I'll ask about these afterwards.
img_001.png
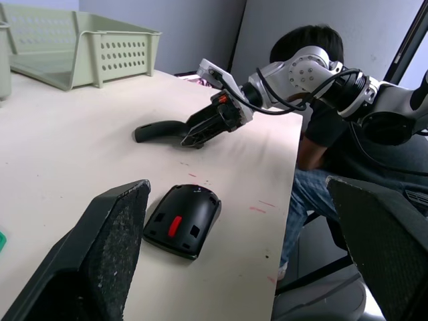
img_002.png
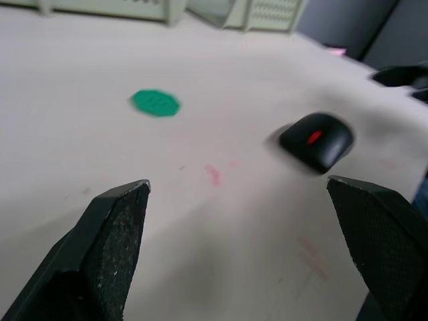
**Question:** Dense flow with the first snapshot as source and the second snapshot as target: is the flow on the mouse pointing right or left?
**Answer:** right

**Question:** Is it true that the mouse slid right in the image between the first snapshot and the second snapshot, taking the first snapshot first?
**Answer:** yes

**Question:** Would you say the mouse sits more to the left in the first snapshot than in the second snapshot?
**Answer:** yes

